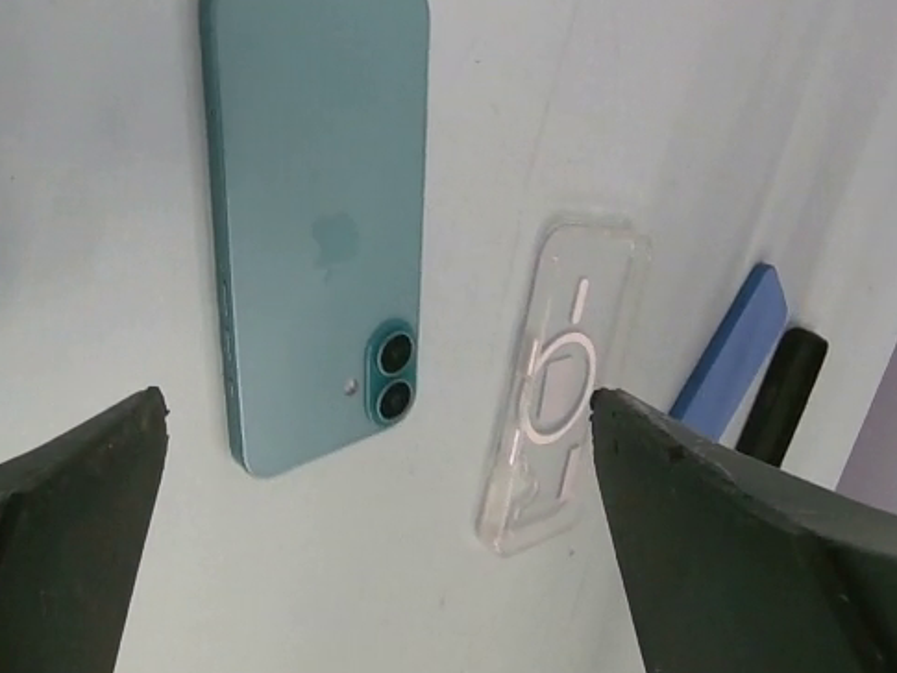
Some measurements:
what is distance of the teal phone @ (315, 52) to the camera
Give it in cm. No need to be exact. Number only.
19

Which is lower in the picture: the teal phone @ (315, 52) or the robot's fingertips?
the robot's fingertips

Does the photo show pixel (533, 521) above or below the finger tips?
below

